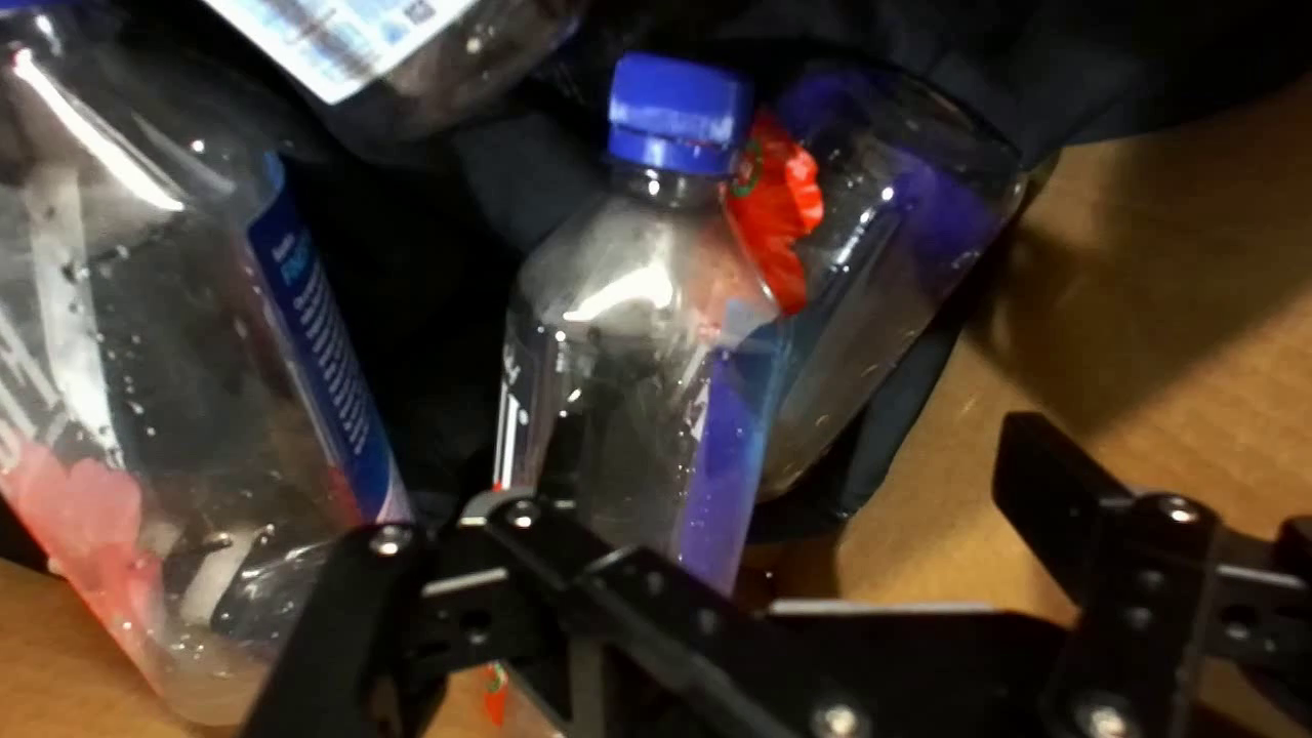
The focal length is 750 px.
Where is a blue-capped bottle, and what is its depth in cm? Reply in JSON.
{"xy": [644, 341], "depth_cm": 16.1}
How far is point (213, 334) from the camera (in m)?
0.139
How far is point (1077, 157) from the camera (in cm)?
22.0
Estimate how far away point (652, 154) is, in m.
0.157
